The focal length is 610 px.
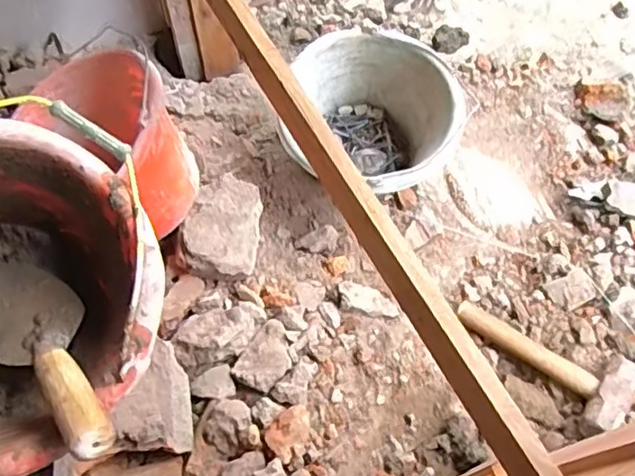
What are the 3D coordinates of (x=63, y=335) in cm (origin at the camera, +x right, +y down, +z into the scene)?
(-24.5, 9.5, 58.7)

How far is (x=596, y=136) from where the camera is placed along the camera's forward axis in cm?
108.8

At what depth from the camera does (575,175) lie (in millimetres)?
1049

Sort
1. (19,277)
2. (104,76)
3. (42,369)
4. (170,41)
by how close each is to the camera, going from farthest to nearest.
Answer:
1. (170,41)
2. (104,76)
3. (19,277)
4. (42,369)

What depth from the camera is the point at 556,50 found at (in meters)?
1.203

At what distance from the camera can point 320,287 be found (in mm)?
876

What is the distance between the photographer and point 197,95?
40.48 inches

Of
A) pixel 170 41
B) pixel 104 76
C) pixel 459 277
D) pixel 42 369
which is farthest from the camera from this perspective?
pixel 170 41

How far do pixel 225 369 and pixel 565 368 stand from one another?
1.521 feet

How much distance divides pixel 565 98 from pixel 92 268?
35.40 inches

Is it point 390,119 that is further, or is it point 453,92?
point 390,119

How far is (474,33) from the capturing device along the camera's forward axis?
120.3 centimetres

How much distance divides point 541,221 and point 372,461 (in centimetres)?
49.0

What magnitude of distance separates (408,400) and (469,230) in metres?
0.306

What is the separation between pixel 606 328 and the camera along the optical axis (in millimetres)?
879

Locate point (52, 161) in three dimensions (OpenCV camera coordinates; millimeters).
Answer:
(-237, -68, 545)

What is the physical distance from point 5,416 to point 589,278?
0.793 m

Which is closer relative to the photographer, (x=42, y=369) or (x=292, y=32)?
(x=42, y=369)

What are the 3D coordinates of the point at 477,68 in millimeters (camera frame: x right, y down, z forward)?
(306, -323, 1158)

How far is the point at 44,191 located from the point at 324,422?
1.415 ft

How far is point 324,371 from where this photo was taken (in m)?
0.800

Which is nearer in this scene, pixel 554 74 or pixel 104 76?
pixel 104 76

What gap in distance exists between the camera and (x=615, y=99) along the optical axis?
1098 mm
